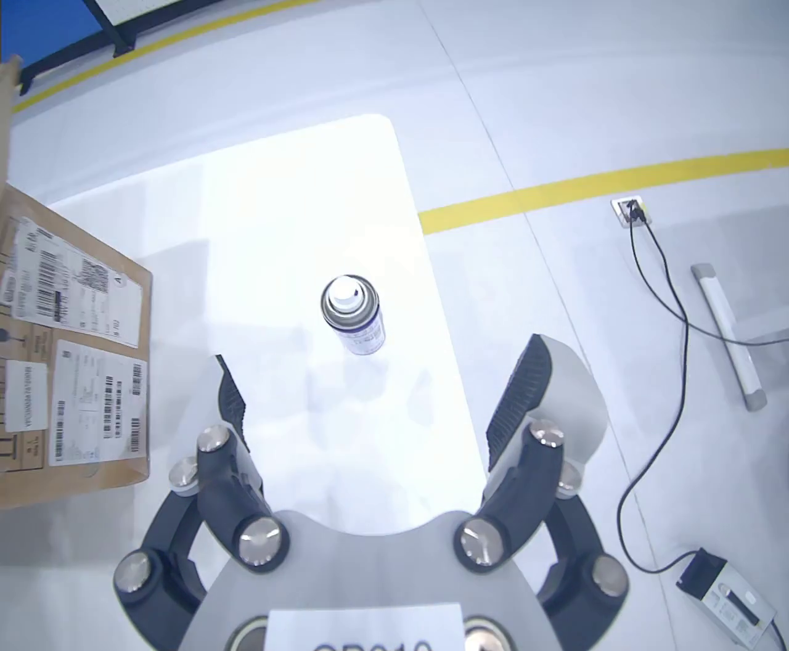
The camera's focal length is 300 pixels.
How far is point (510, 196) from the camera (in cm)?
103.9
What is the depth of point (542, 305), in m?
0.926
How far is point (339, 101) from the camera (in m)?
1.215
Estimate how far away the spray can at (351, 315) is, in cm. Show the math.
Real size ≈ 4.1 cm
Opposite edges: (325, 320), (380, 310)
Apparent size = √((380 - 325)² + (320 - 310)²) = 56 px
Depth = focal length · real size / apparent size = 300 · 4.1 / 56 = 22.0 cm
